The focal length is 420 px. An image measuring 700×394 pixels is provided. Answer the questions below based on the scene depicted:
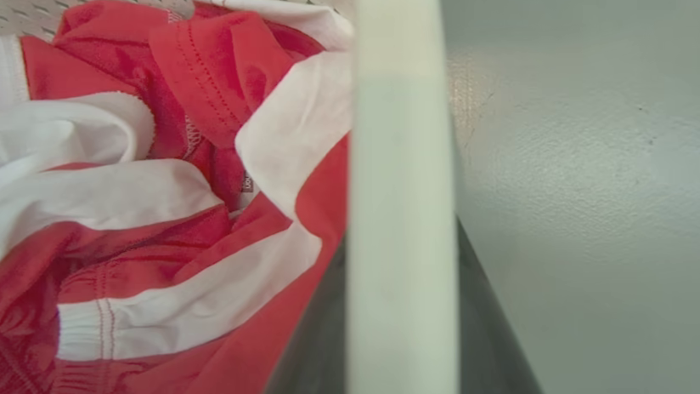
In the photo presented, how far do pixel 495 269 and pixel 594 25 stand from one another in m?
0.113

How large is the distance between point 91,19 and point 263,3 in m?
0.087

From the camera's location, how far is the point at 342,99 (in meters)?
0.145

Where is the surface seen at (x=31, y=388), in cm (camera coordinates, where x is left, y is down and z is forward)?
(12.1, 7.3, 17.6)

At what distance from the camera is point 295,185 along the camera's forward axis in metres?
0.148

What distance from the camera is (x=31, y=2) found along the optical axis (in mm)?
197

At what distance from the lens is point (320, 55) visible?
0.148m

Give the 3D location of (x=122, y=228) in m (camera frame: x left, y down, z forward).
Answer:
(0.080, 0.011, 0.163)

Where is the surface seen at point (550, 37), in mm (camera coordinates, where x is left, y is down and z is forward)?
(-86, -69, 168)

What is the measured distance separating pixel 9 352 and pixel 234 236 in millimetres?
88

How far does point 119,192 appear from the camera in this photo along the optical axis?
0.159 m

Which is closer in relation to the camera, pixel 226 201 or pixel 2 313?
pixel 2 313

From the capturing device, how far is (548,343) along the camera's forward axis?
0.548ft

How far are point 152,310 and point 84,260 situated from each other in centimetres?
3.2

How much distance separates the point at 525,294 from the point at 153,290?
14.6 centimetres

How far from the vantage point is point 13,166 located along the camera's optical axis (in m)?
0.156

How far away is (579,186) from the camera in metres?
0.164

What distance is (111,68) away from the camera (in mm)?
190

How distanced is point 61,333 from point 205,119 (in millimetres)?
90

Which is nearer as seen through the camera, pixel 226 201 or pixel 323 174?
pixel 323 174
